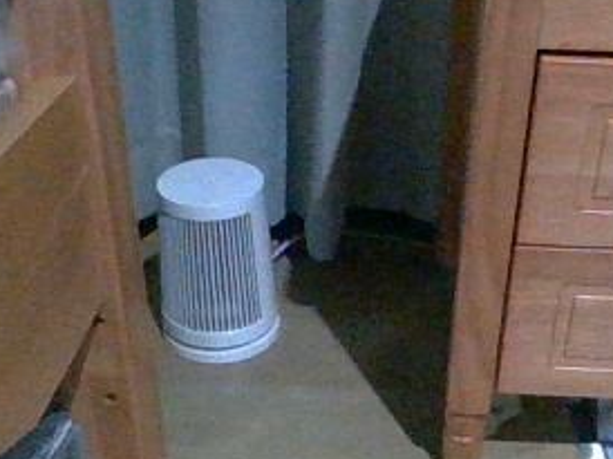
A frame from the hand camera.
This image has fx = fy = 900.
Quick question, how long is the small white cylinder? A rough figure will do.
221 mm
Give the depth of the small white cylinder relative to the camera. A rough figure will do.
933 mm
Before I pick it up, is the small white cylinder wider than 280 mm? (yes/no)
no
